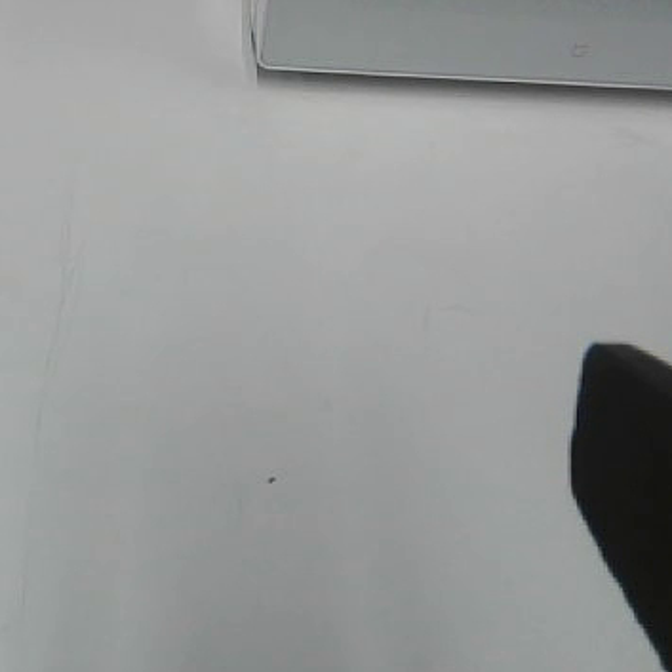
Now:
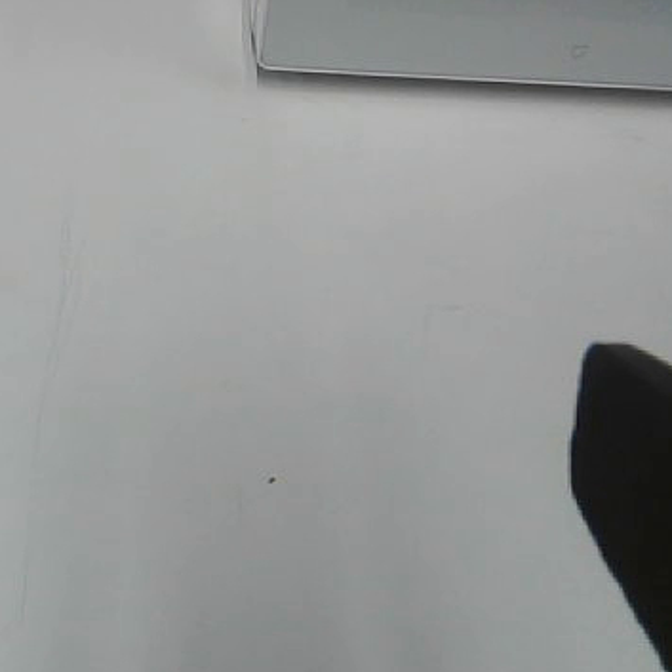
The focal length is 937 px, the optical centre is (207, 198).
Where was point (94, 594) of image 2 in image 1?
[93, 595]
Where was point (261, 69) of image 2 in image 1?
[262, 69]
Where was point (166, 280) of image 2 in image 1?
[166, 280]
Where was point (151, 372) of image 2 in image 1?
[150, 372]
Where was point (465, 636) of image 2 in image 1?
[465, 637]
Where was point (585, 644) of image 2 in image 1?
[585, 645]
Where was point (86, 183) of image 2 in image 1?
[86, 183]
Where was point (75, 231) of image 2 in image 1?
[74, 231]
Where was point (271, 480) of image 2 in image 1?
[270, 480]
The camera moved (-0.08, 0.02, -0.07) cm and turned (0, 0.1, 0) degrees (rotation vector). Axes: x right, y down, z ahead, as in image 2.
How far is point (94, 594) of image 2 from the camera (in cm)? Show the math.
Match in image 1: (93, 595)
Lens distortion: small
Corrected for the turn = (93, 595) rotated by (0, -0.1, 0) degrees = (91, 595)
Shift in x = 91 - 94 = -3 px, too small to triangulate
Depth by eye ≈ 35.2 cm
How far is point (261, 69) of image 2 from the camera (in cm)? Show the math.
Match in image 1: (262, 69)
Lens distortion: small
Corrected for the turn = (262, 69) rotated by (0, -0.1, 0) degrees = (260, 69)
Shift in x = 260 - 261 = -1 px, too small to triangulate
Depth by eye ≈ 57.0 cm
